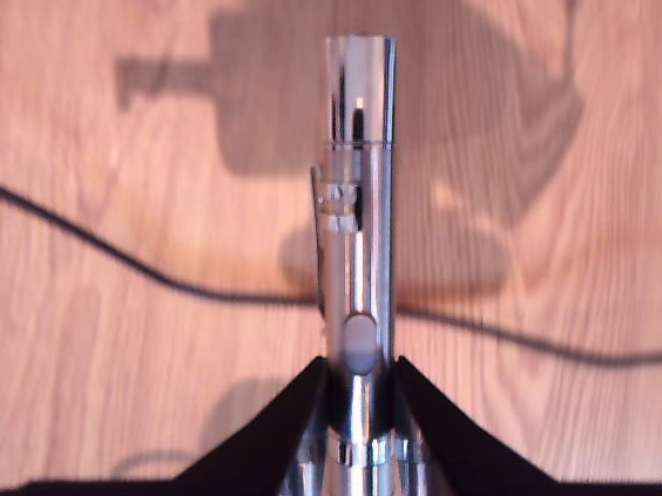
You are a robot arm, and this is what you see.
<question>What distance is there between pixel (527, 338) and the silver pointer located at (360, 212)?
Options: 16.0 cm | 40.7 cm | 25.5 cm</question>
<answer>16.0 cm</answer>
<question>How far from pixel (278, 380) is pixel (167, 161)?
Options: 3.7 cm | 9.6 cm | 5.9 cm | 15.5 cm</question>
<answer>9.6 cm</answer>
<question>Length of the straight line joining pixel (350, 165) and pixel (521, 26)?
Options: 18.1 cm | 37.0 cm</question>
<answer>18.1 cm</answer>
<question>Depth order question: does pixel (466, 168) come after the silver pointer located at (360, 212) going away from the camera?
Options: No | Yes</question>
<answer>Yes</answer>
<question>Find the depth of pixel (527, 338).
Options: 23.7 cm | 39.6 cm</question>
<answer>23.7 cm</answer>
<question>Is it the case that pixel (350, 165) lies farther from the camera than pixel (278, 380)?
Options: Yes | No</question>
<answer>No</answer>
